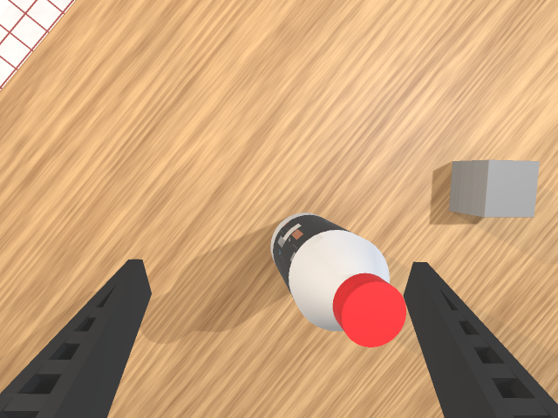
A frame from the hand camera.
**Which is nearest the camera out of the bottle at <337, 279> and the block at <494, 187>?**
The bottle.

**Is point <447, 257> more distant from the camera than 10 centimetres? (Y/N)**
Y.

**Is point <275, 410> less than 20 centimetres from the camera? (Y/N)**
N.

**what is distance of point <420, 120> to the camera
Roughly is fine. Say it as you would aloud.**
Twenty-nine centimetres.

**Work out how far the bottle at <337, 279> is from the block at <494, 187>. Roughly is fine. Say it as you would aloud.**
Seventeen centimetres.

**what depth is point <4, 351> at
Roughly is fine. Say it as you would aloud.**
Twenty-seven centimetres.

**distance point <4, 351> and point <212, 57>
Roughly is fine. Say it as you would aloud.**
Twenty-seven centimetres.

**how far between point <275, 410> and point <224, 112>
Roughly is fine. Say it as you would aloud.**
Twenty-six centimetres.

